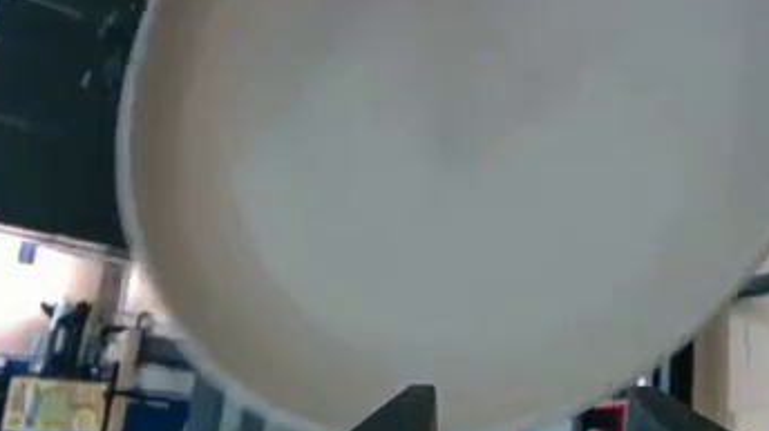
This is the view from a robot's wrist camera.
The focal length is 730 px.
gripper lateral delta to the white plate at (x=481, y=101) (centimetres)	0.8 left
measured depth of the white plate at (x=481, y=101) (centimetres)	19.2
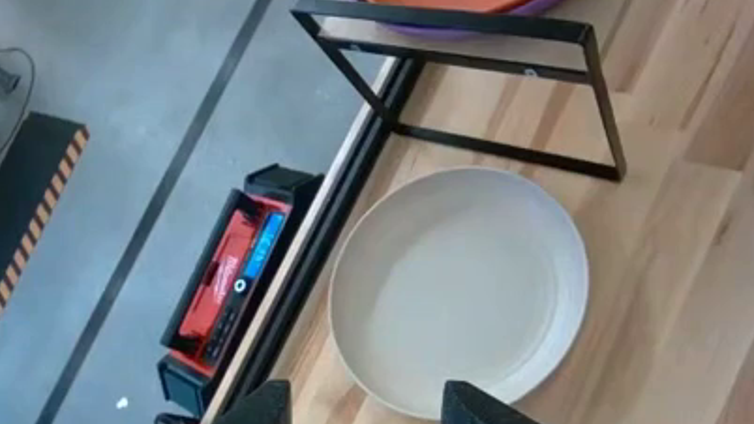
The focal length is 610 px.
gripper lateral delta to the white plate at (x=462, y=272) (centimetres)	10.2 right
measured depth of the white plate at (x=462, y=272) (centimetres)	48.4
